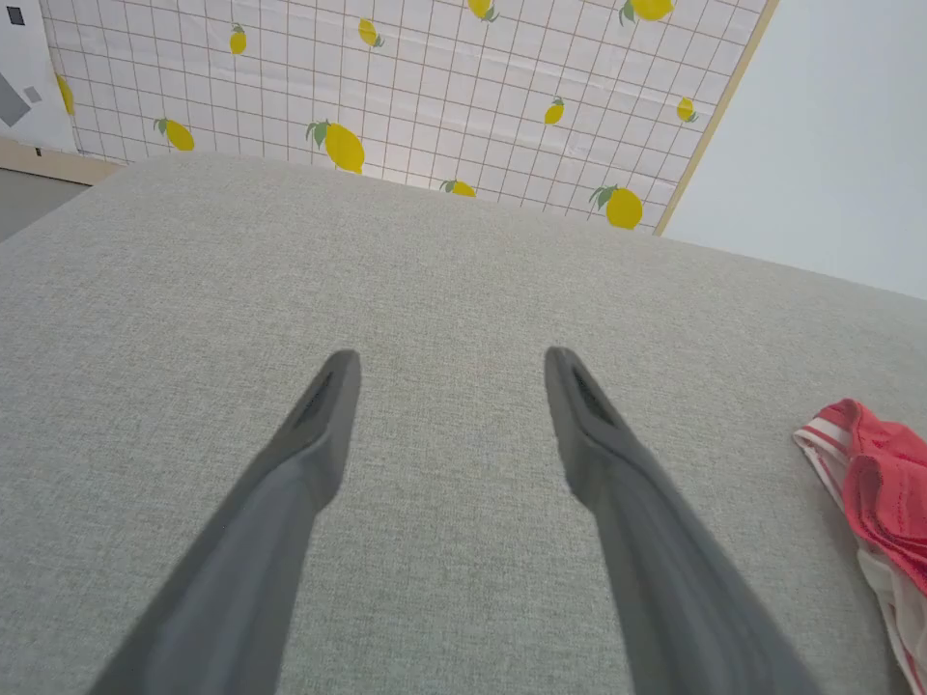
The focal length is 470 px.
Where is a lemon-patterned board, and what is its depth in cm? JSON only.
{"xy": [429, 95], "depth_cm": 86.5}
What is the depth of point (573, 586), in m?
0.190
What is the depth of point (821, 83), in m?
0.949
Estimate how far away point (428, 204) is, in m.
0.434
